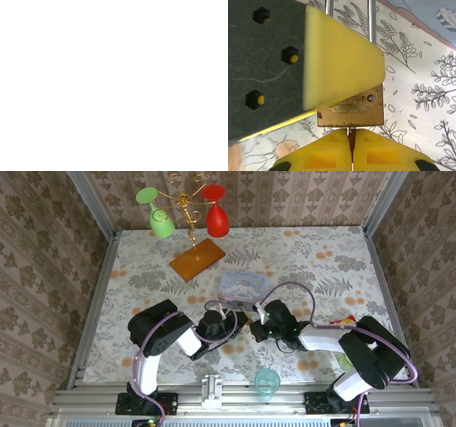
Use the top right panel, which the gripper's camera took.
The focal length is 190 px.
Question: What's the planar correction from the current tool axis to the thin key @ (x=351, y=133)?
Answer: 0.001m to the left and 0.009m up to line up with the thin key @ (x=351, y=133).

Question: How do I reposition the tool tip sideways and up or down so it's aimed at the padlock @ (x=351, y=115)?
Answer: Shift 0.001m to the left and 0.017m up.

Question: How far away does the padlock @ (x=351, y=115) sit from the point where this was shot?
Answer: Roughly 0.083m.

